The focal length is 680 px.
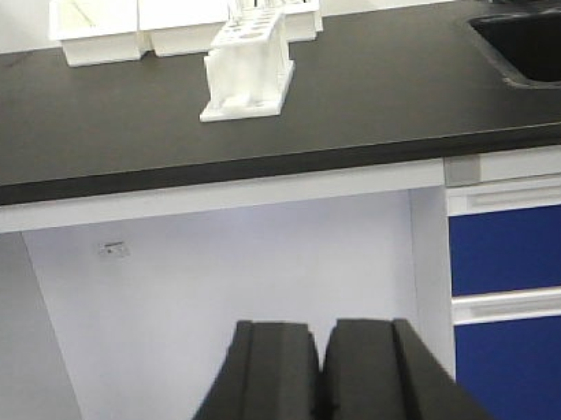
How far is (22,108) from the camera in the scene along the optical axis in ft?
3.270

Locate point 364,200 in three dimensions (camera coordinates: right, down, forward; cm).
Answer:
(13.8, -1.6, 110.0)

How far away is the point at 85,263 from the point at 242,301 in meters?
0.274

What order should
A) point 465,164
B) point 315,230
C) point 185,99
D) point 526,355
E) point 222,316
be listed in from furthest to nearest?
point 222,316, point 315,230, point 185,99, point 526,355, point 465,164

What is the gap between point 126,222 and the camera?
114.5cm

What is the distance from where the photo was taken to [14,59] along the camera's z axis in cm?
134.5

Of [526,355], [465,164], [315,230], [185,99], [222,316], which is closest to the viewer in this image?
[465,164]

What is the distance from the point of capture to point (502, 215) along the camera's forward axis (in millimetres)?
734

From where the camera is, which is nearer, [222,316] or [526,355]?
[526,355]

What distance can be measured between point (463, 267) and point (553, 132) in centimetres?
18.5

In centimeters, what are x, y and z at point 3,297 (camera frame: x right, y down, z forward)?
(-42.6, 13.5, 108.4)

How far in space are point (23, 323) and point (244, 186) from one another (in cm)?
60.9

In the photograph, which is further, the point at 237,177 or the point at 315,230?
the point at 315,230

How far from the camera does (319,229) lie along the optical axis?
1124 millimetres

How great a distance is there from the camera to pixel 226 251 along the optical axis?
1151 millimetres

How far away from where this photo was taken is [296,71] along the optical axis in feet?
3.241

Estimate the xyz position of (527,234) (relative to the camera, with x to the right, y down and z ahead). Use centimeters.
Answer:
(27.5, 2.8, 74.2)

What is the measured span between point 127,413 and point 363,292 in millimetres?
515

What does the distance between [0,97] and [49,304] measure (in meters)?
0.369

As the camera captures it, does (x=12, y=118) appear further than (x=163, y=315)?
No

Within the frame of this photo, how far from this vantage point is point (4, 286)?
109.1cm

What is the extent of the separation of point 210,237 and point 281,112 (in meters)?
0.380

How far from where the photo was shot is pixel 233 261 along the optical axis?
1.160 metres
